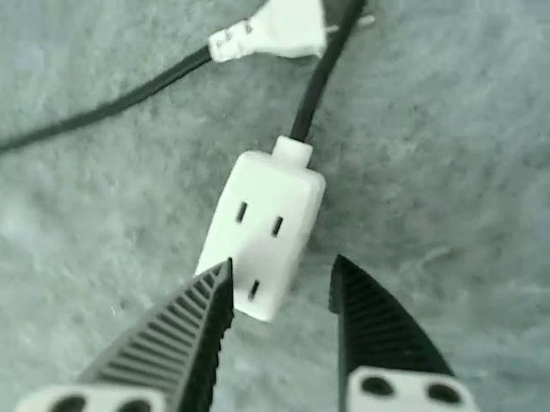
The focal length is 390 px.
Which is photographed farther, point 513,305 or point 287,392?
point 287,392

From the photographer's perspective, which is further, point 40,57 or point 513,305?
point 40,57

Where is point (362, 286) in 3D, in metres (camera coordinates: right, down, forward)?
(0.025, 0.022, 0.109)

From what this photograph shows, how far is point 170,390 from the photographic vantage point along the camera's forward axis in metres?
0.07

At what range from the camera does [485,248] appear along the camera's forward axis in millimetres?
119

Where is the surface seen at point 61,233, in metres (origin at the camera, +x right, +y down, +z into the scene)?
(-0.090, 0.011, 0.165)

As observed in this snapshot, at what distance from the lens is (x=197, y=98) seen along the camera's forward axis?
0.14 metres

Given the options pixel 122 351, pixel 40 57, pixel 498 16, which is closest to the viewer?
pixel 122 351

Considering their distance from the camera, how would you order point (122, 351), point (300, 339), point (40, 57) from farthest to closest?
point (40, 57), point (300, 339), point (122, 351)

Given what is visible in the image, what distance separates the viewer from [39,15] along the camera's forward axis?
16.1 cm

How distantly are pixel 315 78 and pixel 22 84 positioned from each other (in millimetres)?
127

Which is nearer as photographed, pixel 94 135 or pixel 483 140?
pixel 483 140

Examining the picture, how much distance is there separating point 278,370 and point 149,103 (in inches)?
4.36

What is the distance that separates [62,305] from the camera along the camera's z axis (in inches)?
6.63

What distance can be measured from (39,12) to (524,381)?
0.22 m

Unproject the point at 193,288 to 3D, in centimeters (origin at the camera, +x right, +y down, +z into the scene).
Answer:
(-2.2, 2.3, 10.7)

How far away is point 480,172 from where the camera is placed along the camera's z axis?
11.8 centimetres

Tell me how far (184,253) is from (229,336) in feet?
0.12

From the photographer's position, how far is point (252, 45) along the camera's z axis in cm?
12.6

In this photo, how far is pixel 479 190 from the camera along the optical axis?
11.9cm

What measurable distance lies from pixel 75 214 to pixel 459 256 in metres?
0.15

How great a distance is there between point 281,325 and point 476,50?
0.359 feet

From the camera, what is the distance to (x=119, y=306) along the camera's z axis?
0.16 metres
